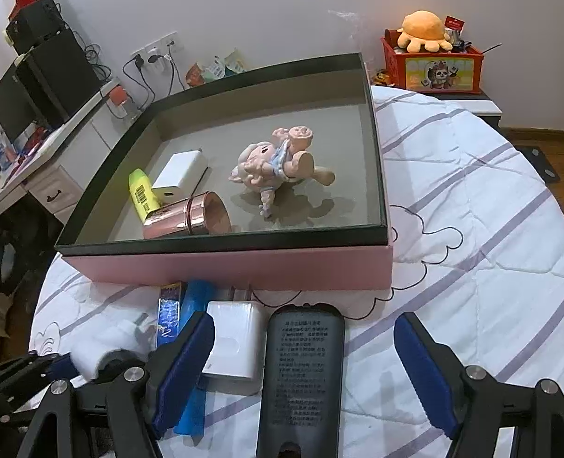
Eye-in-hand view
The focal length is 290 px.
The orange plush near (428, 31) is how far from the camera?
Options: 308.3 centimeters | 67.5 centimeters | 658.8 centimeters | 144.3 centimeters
67.5 centimeters

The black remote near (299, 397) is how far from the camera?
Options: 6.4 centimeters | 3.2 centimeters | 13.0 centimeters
13.0 centimeters

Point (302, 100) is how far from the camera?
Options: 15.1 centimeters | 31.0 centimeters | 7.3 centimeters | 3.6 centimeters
31.0 centimeters

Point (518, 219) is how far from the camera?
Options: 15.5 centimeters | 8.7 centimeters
15.5 centimeters

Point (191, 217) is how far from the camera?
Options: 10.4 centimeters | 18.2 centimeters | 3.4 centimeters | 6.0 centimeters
18.2 centimeters

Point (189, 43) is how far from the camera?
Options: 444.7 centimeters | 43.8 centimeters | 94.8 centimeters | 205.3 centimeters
94.8 centimeters

